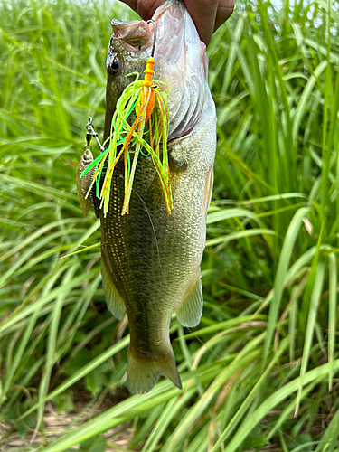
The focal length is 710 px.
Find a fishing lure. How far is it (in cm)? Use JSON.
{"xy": [136, 136], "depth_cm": 43.2}
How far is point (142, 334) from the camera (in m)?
0.52
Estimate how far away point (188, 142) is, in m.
0.47
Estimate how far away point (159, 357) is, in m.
0.53
